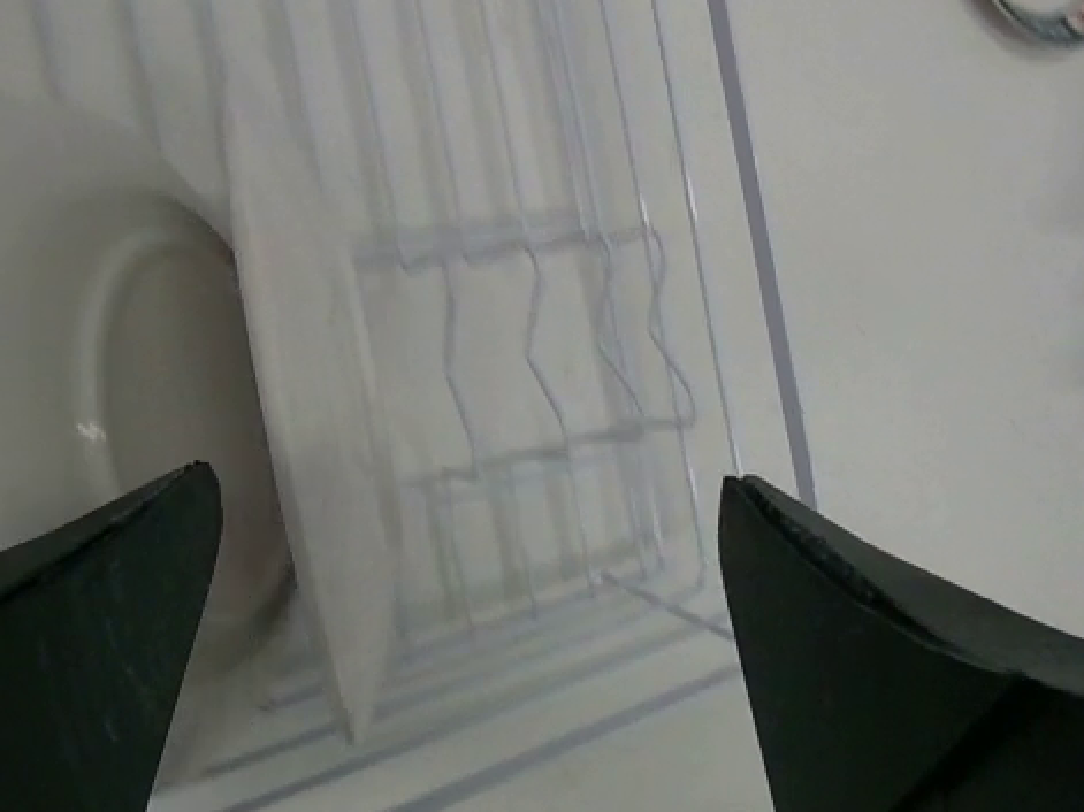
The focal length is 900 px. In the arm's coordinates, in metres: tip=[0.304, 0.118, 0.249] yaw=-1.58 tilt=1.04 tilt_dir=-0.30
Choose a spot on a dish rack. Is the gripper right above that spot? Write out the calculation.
Dish rack: at (468, 3)
Going straight down, the gripper lands at: (234, 471)
Gap right in the image ≈ 0.099 m
Gap up in the image ≈ 0.222 m
Image right, in the arm's axes = (cos(yaw), sin(yaw)) = (cos(-1.58), sin(-1.58)) = (-0.009, -1.000)
Image up, in the arm's axes = (-sin(yaw), cos(yaw)) = (1.000, -0.009)
Move = gap right × image right + gap up × image up = 0.099 × (-0.009, -1.000) + 0.222 × (1.000, -0.009) = (0.221, -0.101) m
Goal = tip + move = (0.304, 0.118) + (0.221, -0.101) = (0.525, 0.017) m
Length of the move = √(0.221² + (-0.101)²) = 0.243 m
Lined up (within 0.02 m)? 0.243 ≥ 0.02, so no
